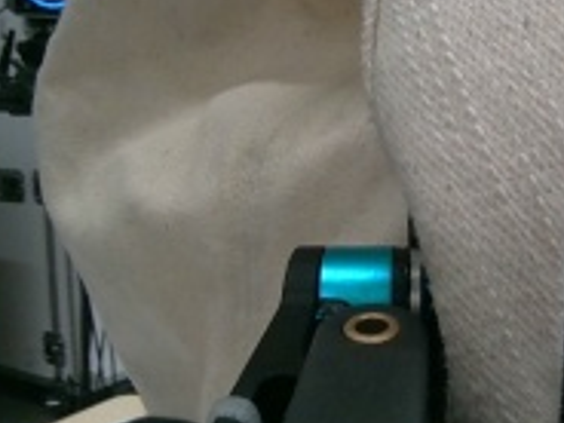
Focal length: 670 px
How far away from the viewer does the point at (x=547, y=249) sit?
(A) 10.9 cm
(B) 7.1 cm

(B) 7.1 cm

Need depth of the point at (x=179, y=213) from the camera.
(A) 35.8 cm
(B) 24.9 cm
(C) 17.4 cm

(C) 17.4 cm

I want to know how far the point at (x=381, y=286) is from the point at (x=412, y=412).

2.8 cm

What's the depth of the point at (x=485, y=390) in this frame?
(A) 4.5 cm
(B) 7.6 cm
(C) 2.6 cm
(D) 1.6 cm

(B) 7.6 cm

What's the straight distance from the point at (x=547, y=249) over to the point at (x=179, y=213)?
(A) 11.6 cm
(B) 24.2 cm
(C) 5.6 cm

(A) 11.6 cm

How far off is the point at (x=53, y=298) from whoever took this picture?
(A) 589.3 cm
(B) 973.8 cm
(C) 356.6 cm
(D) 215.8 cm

(D) 215.8 cm

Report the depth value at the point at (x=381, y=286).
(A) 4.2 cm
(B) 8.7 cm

(B) 8.7 cm

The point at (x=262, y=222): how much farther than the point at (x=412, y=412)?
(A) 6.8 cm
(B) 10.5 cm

(B) 10.5 cm

